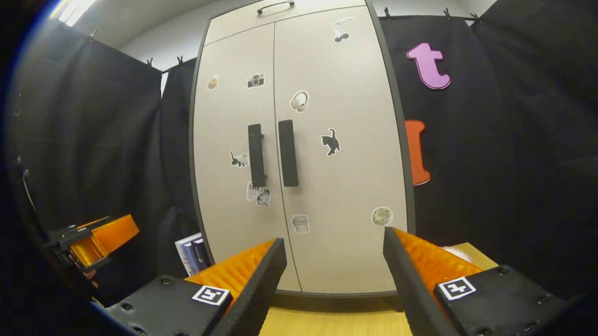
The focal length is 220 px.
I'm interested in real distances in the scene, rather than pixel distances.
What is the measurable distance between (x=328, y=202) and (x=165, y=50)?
1718 millimetres

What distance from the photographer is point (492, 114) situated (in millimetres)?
695

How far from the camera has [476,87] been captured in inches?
28.21

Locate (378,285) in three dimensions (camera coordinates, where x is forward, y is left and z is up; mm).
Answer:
(400, -163, -307)

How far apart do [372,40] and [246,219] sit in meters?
0.545

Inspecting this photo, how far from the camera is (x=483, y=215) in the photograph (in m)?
0.739

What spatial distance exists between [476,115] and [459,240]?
0.696 m

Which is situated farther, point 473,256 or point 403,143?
point 473,256

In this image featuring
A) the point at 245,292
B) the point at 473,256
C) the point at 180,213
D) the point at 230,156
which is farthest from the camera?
the point at 180,213

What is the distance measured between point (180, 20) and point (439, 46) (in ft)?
6.536

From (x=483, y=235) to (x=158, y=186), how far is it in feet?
5.437

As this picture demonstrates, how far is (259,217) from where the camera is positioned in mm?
465

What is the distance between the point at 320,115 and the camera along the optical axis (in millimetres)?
420

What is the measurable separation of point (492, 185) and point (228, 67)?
1.191 metres

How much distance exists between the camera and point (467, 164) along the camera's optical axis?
0.765 meters

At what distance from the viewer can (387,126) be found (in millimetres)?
388

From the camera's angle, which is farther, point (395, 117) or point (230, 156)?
point (230, 156)

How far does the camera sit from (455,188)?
79.2cm

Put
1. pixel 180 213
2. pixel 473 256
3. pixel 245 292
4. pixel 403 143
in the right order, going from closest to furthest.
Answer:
pixel 245 292
pixel 403 143
pixel 473 256
pixel 180 213

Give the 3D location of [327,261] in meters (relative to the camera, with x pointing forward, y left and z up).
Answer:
(0.428, -0.056, -0.233)

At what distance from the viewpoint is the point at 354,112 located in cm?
40.3

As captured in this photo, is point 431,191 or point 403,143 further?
point 431,191

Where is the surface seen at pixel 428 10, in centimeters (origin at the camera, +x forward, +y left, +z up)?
(91.9, -88.1, 124.5)
